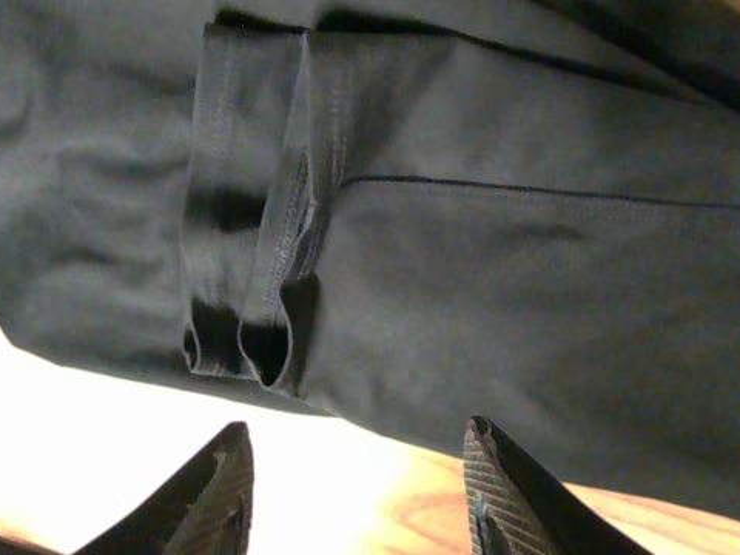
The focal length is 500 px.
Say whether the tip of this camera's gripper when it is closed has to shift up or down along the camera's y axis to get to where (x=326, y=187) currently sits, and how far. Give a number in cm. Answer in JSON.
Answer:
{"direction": "up", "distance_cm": 6.6}

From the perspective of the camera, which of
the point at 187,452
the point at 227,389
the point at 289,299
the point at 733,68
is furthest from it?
the point at 187,452

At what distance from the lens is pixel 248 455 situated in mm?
90

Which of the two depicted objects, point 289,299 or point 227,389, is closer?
point 289,299

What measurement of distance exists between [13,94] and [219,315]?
112 mm

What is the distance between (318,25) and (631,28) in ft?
0.303

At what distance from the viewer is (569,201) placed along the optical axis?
174 millimetres

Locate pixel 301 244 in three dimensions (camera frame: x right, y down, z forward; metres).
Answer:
(-0.026, -0.012, 0.185)

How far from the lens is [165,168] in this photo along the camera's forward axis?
18.4 centimetres

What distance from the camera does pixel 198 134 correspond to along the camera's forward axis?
17.6 cm

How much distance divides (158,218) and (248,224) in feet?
0.123

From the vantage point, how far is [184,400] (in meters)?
0.247

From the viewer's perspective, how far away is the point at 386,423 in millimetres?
238

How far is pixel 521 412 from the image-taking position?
0.737 ft

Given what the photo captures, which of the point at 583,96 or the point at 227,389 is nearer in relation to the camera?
the point at 583,96

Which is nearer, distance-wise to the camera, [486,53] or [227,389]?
[486,53]

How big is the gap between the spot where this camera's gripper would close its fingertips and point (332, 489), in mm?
192

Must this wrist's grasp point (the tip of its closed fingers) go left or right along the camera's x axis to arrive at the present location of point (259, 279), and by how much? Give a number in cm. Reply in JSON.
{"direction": "left", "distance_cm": 4.2}

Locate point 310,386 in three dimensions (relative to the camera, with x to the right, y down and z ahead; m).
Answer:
(-0.028, 0.050, 0.231)

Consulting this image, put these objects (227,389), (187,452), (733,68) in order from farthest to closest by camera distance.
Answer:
(187,452), (227,389), (733,68)

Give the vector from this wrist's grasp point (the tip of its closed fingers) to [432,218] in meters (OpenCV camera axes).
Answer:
(0.026, -0.056, 0.088)

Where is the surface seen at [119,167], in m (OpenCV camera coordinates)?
(-0.095, -0.042, 0.186)

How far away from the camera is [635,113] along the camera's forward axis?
0.514 ft

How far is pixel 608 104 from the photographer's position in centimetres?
15.6

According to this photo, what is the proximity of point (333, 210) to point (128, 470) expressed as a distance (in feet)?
0.691

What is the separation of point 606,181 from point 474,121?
0.161ft

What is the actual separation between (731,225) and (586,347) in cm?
6.6
